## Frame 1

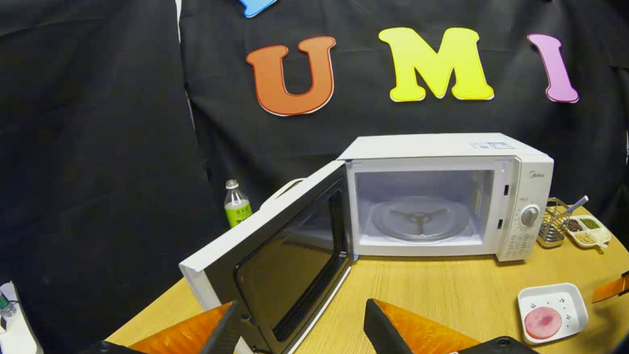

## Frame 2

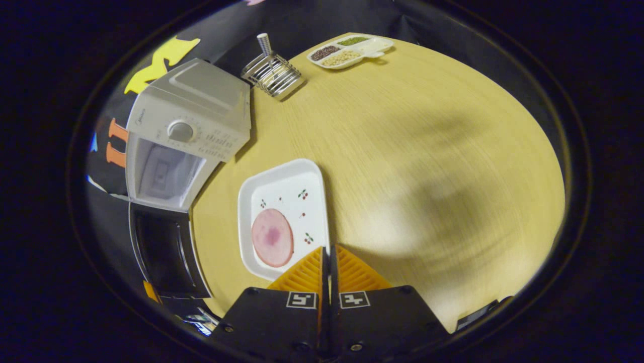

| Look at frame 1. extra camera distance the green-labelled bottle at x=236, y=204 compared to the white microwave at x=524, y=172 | 0.21 m |
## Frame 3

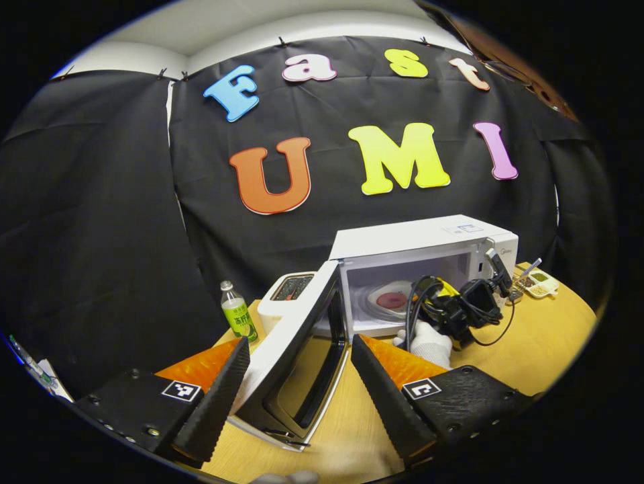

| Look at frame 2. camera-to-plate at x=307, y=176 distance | 0.19 m |
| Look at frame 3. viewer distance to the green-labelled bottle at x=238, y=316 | 0.43 m |
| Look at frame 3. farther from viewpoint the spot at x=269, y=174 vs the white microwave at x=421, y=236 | the spot at x=269, y=174 |
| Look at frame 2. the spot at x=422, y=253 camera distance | 0.11 m |
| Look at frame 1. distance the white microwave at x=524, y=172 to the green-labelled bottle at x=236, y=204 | 0.55 m |
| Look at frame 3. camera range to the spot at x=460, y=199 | 0.64 m |
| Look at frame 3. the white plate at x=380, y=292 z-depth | 0.54 m |
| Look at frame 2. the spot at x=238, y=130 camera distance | 0.24 m |
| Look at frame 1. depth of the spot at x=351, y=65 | 0.70 m |
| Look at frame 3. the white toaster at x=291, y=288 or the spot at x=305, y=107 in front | the white toaster at x=291, y=288 |
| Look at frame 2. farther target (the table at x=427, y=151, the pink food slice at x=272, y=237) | the pink food slice |
